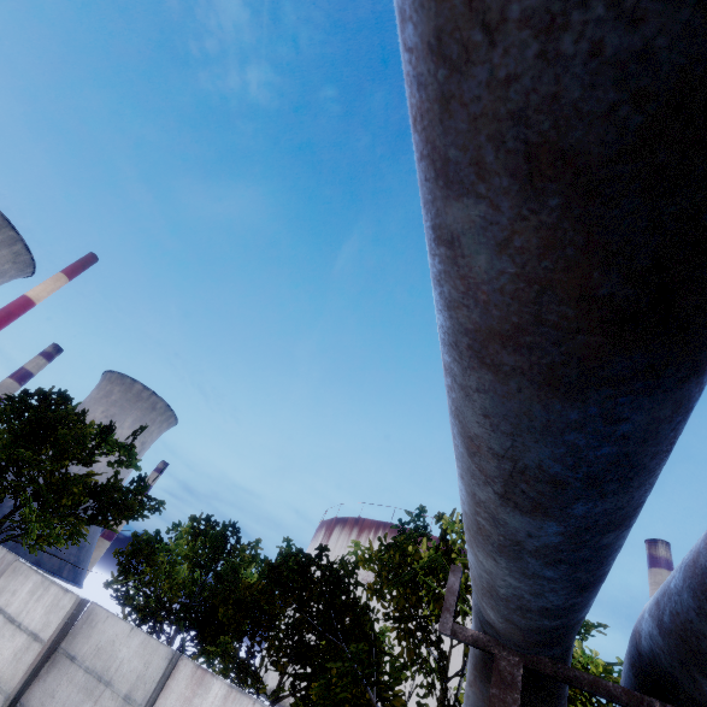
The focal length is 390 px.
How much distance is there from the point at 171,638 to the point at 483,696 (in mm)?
17064

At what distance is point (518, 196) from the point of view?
52cm

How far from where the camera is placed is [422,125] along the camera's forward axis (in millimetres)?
602

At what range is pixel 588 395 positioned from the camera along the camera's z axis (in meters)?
0.70

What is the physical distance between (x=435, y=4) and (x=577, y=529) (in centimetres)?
117

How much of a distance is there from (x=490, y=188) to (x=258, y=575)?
18.7 m

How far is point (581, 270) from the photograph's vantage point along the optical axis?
21.4 inches

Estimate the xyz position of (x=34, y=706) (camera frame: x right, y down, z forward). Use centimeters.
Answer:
(-619, 686, 732)

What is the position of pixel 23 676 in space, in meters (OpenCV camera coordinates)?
(-6.63, 6.50, 7.59)

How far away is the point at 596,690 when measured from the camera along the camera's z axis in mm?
1892

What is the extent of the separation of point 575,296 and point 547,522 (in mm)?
743

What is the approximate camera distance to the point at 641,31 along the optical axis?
0.37m

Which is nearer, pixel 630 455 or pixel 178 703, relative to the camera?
pixel 630 455

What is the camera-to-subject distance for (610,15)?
37 centimetres

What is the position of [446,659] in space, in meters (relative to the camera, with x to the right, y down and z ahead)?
(2.11, 6.93, 8.61)

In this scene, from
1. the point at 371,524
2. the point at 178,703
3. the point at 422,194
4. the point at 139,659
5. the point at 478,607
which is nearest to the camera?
the point at 422,194

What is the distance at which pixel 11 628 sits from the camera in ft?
27.6

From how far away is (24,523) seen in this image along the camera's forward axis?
14.3m

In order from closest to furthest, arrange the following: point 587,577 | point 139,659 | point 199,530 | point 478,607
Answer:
point 587,577 < point 478,607 < point 139,659 < point 199,530

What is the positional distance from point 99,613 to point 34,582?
7.10ft

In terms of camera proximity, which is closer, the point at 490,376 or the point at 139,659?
the point at 490,376

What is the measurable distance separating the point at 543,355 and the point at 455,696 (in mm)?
9982

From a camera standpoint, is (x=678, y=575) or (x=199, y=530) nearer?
(x=678, y=575)
